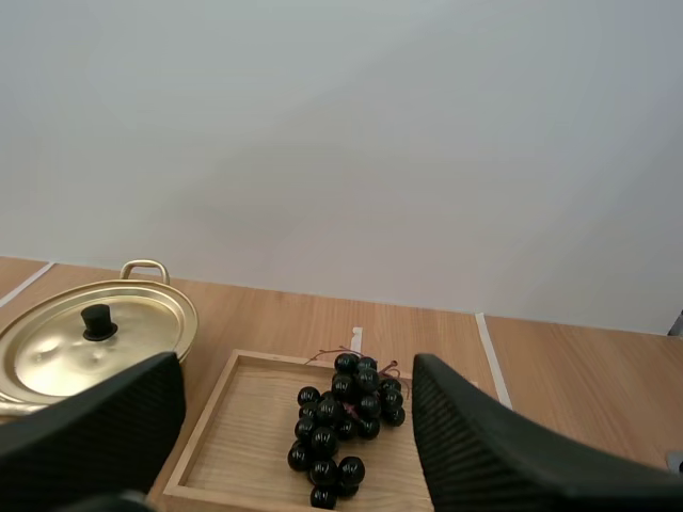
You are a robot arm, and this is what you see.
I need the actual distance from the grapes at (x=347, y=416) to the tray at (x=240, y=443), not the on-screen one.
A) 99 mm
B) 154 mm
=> A) 99 mm
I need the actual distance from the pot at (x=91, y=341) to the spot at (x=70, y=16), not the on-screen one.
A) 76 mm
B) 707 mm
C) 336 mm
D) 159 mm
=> C) 336 mm
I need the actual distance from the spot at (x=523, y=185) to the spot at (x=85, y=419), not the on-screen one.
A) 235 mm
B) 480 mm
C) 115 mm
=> B) 480 mm
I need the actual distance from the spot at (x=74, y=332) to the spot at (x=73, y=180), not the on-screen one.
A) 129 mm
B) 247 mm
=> B) 247 mm
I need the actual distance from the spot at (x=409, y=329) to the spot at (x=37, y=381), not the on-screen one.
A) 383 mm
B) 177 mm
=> A) 383 mm
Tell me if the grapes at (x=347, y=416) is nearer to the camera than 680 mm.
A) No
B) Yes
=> B) Yes
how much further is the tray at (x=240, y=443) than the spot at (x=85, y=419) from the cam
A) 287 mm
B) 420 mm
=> A) 287 mm
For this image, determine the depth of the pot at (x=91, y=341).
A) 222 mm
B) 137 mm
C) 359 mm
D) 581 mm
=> C) 359 mm
